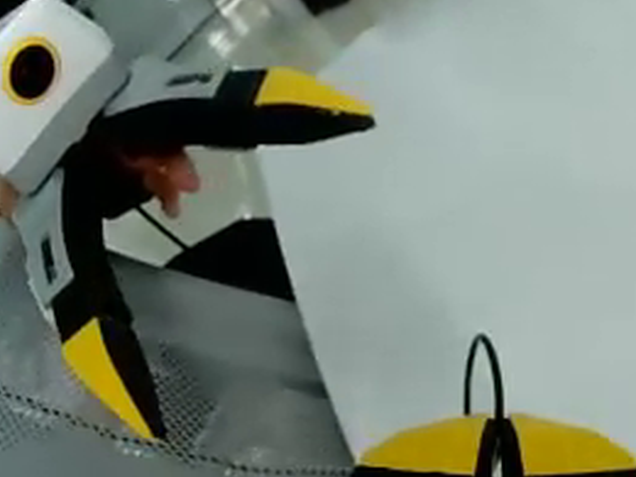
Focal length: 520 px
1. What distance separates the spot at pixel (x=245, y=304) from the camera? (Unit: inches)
12.7 inches, roughly.
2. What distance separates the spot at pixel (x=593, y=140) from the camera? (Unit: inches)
8.5 inches, roughly.
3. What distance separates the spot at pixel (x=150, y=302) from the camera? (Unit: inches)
11.5 inches, roughly.
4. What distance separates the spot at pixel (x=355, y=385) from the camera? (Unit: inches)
9.4 inches, roughly.
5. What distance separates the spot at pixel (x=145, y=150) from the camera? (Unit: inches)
9.4 inches, roughly.
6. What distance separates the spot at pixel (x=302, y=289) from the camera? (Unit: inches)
12.4 inches, roughly.
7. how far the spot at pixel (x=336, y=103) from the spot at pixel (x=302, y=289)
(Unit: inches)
6.1 inches or so.
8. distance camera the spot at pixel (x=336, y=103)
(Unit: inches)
About 7.2 inches.
